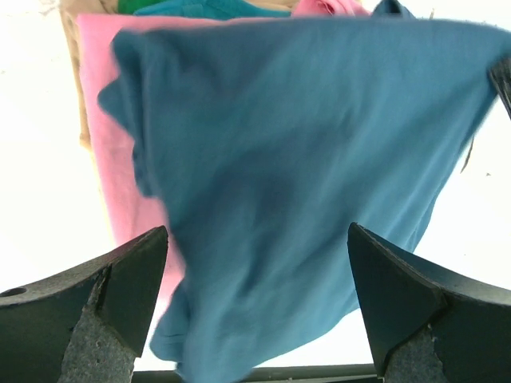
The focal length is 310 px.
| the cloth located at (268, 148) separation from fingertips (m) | 0.052 |
